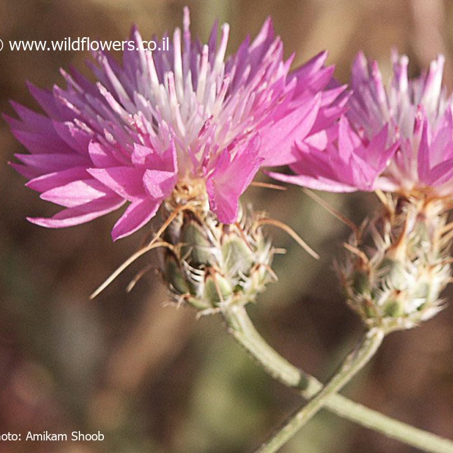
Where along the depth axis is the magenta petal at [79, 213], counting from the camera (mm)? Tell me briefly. Approximately 114 mm.
